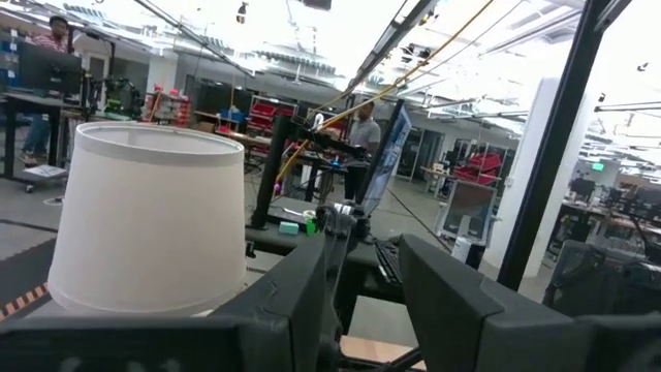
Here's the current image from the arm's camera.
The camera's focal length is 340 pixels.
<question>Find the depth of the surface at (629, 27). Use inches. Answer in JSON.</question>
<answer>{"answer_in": 118.4}</answer>
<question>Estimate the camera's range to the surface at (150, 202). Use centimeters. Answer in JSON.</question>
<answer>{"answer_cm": 37.6}</answer>
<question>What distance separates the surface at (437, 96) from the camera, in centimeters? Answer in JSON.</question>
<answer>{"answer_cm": 518.0}</answer>
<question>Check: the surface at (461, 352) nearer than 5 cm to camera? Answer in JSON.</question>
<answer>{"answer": false}</answer>
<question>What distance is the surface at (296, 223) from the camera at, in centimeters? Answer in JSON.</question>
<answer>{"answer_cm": 118.4}</answer>
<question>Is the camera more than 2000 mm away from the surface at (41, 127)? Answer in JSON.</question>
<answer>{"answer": true}</answer>
